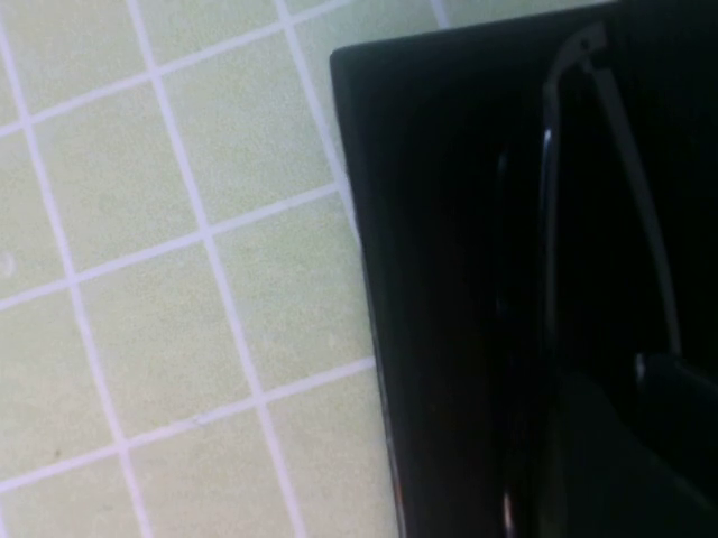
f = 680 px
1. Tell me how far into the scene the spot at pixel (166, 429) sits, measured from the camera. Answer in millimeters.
About 190 millimeters.
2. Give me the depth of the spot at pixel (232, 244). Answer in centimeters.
About 19.2 centimeters.
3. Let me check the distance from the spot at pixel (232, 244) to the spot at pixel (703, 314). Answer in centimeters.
About 12.2 centimeters.
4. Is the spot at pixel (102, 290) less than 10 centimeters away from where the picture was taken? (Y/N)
N.
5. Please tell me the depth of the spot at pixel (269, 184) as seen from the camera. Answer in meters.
About 0.192 meters.
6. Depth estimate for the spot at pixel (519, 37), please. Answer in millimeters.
About 172 millimeters.
